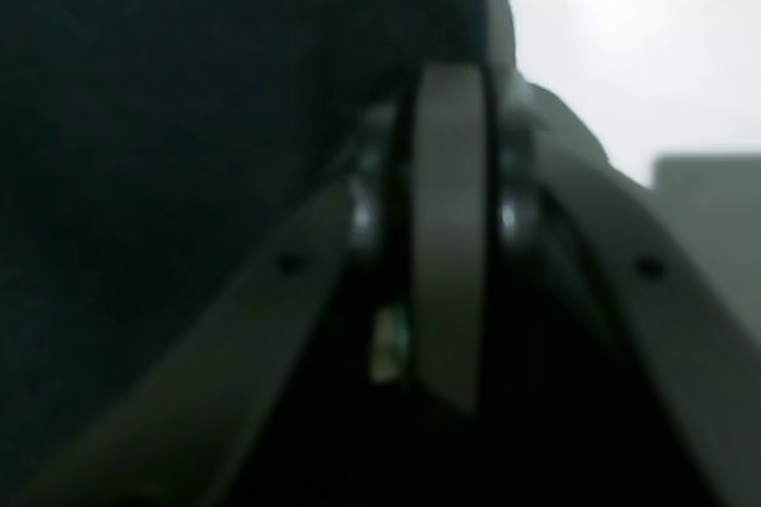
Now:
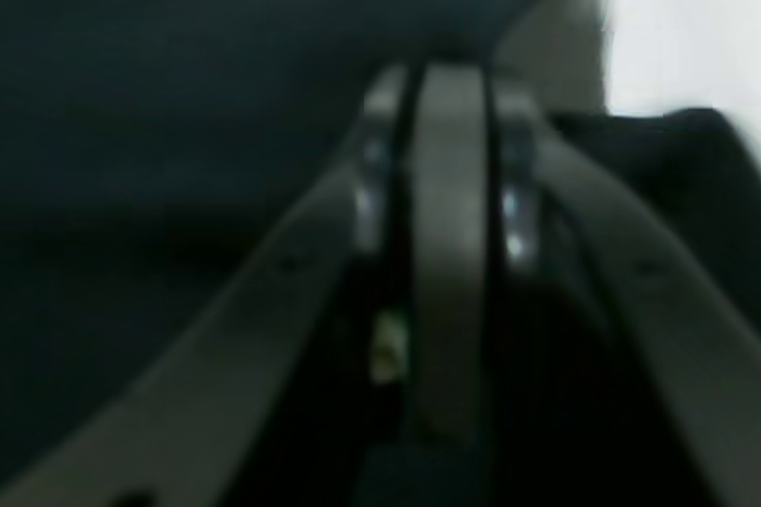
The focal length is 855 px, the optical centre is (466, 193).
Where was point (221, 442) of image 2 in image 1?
on the gripper
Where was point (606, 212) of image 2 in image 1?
on the gripper
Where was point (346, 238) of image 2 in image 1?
on the gripper
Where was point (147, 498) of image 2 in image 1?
on the gripper
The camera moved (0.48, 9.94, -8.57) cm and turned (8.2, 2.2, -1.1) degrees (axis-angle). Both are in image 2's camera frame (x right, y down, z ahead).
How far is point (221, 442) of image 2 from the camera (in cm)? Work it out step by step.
Match in image 1: it moves with the camera, so can't triangulate
Depth ~ 6.3 cm
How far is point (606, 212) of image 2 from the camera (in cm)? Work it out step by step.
Match in image 1: it moves with the camera, so can't triangulate
Depth ~ 9.2 cm
